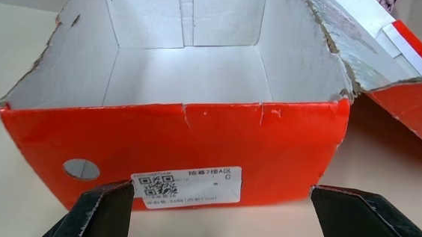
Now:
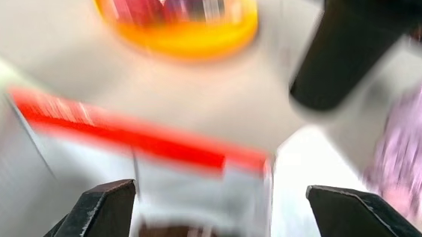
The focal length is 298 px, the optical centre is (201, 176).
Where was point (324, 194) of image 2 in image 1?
on the gripper
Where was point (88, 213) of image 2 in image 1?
on the gripper
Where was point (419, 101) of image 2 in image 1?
out of view
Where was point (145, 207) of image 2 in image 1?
[180, 46]
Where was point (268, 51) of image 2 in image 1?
out of view
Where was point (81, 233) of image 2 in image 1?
on the gripper
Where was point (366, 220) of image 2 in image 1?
on the gripper
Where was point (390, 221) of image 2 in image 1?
on the gripper
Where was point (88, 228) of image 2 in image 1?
on the gripper
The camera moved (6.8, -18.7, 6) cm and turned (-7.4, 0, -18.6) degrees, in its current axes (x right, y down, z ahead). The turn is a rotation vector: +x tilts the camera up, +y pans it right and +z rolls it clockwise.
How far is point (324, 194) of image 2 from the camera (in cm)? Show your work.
Match in image 1: it moves with the camera, so can't triangulate
Depth ≈ 9.3 cm
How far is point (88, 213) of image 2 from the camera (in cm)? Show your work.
Match in image 1: it moves with the camera, so can't triangulate
Depth ≈ 6.7 cm
